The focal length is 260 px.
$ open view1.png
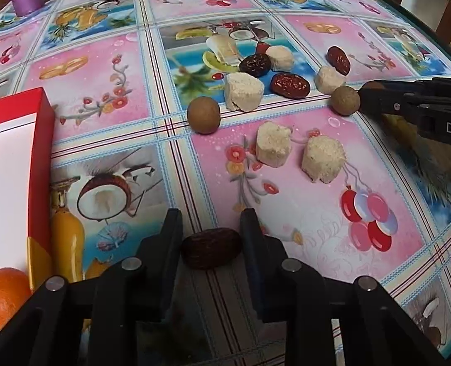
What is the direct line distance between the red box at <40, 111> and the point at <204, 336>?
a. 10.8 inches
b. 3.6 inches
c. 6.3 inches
c.
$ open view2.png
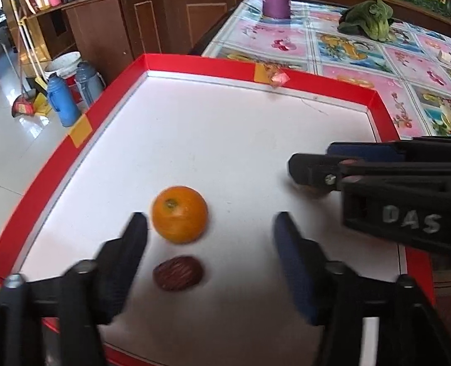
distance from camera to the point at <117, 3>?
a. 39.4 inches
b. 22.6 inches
a.
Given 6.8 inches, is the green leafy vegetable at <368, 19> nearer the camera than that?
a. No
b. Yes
a.
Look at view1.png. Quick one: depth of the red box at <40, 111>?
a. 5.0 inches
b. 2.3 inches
a.
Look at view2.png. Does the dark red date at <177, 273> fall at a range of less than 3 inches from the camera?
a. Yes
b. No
b.
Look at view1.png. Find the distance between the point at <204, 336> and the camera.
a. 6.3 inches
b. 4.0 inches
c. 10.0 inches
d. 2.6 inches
b.
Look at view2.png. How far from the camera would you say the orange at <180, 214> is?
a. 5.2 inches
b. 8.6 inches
a.
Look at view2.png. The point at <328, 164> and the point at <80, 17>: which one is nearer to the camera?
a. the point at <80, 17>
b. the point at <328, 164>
b.
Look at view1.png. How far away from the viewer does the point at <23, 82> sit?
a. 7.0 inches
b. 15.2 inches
a.
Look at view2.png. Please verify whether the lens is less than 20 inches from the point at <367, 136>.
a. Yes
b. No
a.
